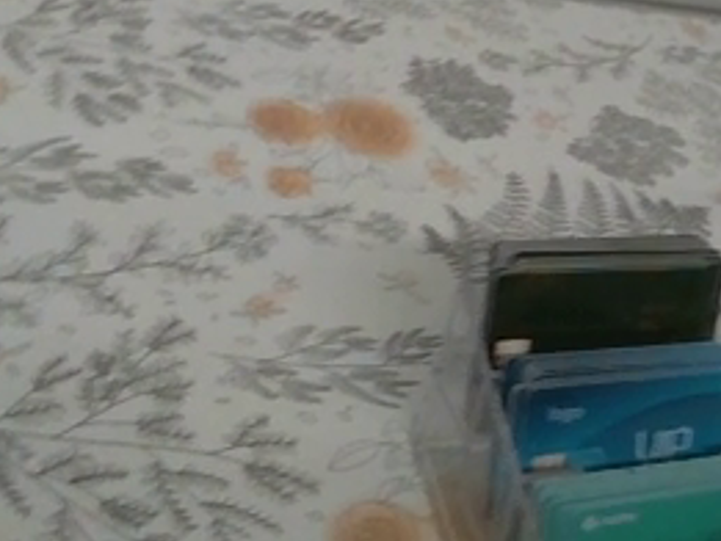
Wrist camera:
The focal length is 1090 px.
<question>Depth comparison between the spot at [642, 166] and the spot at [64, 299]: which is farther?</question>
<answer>The spot at [642, 166]</answer>
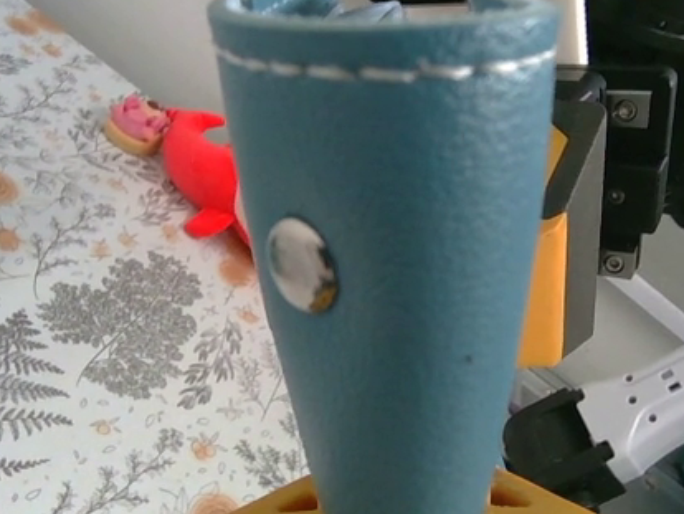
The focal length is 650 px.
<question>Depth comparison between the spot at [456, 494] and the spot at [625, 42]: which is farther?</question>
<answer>The spot at [625, 42]</answer>
